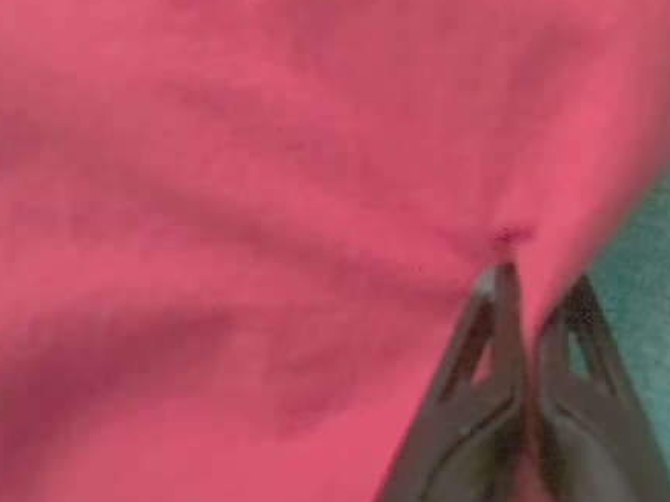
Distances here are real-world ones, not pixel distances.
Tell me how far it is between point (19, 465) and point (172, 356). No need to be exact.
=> 0.03m
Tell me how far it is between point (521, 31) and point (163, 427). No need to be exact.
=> 0.08m
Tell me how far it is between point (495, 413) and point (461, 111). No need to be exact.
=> 0.04m
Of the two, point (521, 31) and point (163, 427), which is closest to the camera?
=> Point (521, 31)
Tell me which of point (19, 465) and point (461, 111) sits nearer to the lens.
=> Point (461, 111)
